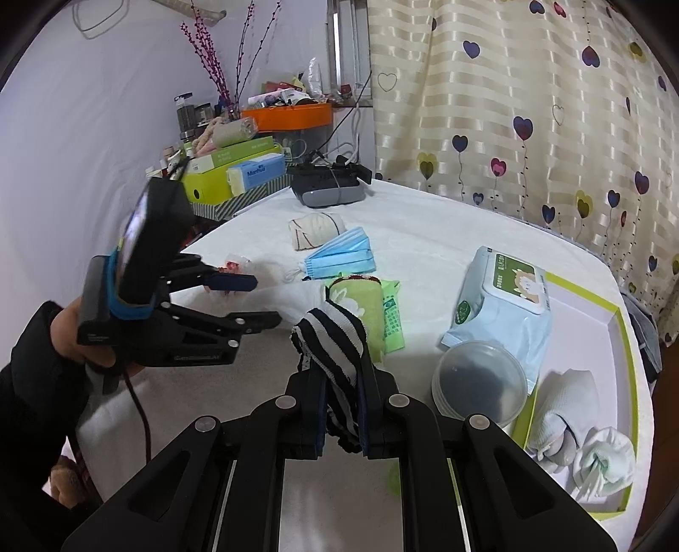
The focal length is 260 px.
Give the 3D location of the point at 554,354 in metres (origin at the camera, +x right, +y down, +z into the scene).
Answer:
(0.236, 0.076, 0.205)

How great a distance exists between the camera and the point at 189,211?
0.12 m

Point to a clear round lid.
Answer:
(480, 382)

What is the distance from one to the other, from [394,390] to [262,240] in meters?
0.37

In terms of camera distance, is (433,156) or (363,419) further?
(433,156)

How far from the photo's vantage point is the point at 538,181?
1.595 feet

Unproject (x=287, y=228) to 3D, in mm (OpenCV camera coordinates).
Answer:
(-87, -96, 435)

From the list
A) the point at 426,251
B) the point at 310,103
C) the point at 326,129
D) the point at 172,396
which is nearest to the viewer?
the point at 172,396

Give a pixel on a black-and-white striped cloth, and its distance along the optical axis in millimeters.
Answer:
(335, 340), 103 millimeters

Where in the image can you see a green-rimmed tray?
[611, 323]

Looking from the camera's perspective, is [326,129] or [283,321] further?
[326,129]

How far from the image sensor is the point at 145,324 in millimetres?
137

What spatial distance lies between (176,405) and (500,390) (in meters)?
0.27

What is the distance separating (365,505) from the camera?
0.13 meters

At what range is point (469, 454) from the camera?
5.6 cm

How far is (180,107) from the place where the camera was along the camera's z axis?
0.77 metres

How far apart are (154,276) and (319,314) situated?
0.10 metres

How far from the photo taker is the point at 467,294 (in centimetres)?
23.5

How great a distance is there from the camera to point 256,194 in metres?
0.56

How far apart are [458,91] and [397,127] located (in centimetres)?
19.5
